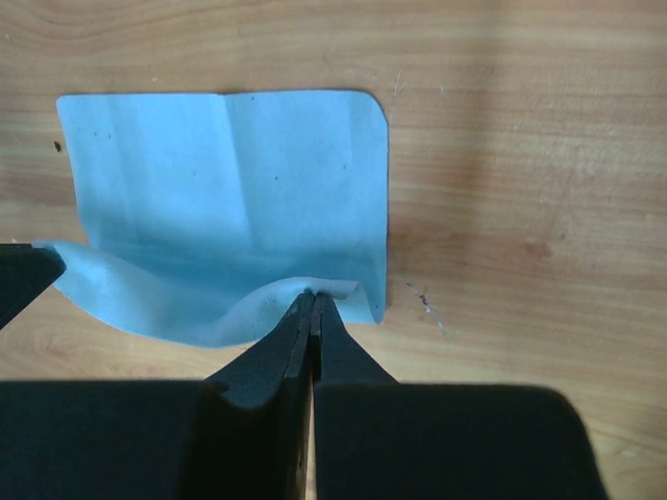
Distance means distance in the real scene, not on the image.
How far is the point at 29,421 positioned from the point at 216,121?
0.144 metres

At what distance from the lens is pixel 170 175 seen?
176 millimetres

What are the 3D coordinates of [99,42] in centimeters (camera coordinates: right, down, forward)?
(-8.7, -7.7, 16.5)

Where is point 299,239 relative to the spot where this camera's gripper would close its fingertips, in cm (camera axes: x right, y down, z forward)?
(-0.7, -2.3, 1.9)

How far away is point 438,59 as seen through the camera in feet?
0.432

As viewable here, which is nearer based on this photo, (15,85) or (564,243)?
(564,243)

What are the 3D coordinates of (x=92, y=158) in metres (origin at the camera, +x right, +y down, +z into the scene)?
(-0.101, -0.038, 0.186)

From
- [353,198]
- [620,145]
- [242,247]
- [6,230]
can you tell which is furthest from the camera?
[6,230]

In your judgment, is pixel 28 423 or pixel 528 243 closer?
pixel 28 423

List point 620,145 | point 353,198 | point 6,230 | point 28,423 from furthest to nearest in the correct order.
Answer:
1. point 6,230
2. point 353,198
3. point 620,145
4. point 28,423

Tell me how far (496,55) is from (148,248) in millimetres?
153

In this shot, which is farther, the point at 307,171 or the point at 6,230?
the point at 6,230

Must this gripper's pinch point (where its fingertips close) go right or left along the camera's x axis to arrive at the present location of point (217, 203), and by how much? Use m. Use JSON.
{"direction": "left", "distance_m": 0.039}

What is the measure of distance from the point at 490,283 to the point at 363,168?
2.29 inches

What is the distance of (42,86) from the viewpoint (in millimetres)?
180

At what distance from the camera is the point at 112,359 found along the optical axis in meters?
0.231

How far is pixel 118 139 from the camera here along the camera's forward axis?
7.00 inches

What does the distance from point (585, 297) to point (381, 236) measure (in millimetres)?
69

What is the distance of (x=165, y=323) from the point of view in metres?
0.181

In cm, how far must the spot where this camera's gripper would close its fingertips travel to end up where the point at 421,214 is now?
4.7

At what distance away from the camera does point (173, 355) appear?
0.215 meters

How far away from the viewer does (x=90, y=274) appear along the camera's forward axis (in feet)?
0.584

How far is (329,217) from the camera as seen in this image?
0.161 meters

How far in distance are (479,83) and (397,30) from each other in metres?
0.029

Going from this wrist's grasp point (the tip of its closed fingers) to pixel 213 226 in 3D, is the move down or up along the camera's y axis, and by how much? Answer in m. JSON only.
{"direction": "up", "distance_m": 0.028}

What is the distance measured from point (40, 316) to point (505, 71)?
0.815ft

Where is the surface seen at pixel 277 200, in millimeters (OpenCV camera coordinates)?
(-20, -18, 165)
